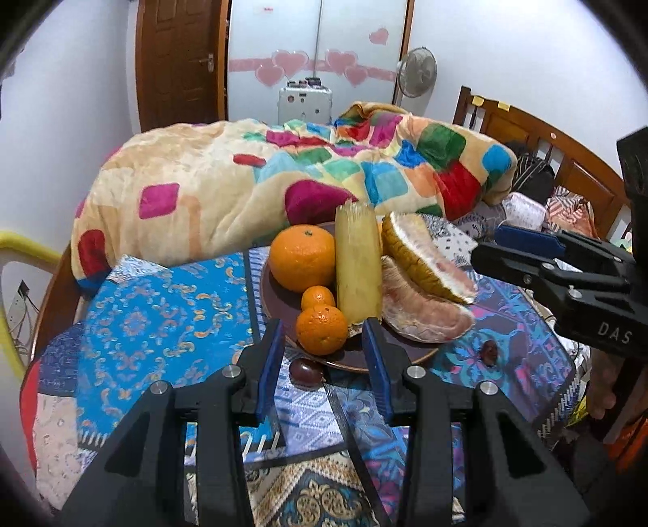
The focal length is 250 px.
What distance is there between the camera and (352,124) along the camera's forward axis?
3.282ft

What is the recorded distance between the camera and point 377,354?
0.292 feet

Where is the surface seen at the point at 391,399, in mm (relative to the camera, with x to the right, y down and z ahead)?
(21, 43, 68)

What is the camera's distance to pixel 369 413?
0.16 m

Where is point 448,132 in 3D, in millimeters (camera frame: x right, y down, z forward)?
(366, -379, 598)

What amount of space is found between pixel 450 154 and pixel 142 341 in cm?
77.5

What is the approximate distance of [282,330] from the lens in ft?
0.36

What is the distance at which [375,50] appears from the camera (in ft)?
4.85

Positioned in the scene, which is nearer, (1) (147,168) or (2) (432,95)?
(1) (147,168)

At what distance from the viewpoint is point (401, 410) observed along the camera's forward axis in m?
0.06

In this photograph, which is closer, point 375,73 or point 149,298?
point 149,298

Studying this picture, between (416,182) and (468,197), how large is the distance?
0.15 metres

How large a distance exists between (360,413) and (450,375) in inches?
3.31

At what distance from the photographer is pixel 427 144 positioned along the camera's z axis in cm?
65.9

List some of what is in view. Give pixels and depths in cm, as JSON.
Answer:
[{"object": "loose dates", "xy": [306, 370], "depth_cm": 16.9}, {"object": "plate", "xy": [421, 357], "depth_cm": 17.1}]

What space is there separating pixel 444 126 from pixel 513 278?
28.18 inches

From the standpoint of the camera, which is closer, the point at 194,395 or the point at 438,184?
the point at 194,395

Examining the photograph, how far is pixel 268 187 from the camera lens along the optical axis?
16.75 inches
